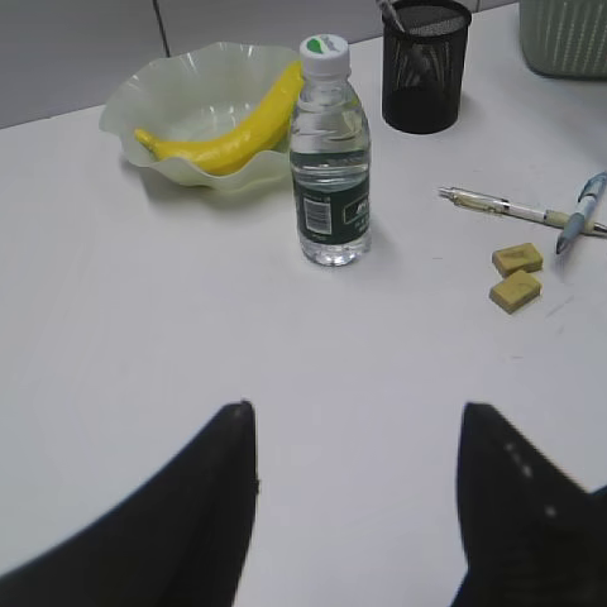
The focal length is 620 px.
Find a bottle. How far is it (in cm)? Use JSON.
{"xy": [329, 125], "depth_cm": 40.8}
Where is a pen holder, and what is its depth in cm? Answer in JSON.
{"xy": [424, 56], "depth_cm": 56.1}
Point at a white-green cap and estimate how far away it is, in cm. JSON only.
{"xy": [325, 51], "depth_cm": 38.3}
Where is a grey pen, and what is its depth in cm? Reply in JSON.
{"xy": [596, 186], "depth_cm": 54.0}
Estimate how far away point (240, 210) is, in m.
0.544
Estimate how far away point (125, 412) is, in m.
0.406
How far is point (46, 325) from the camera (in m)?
0.460
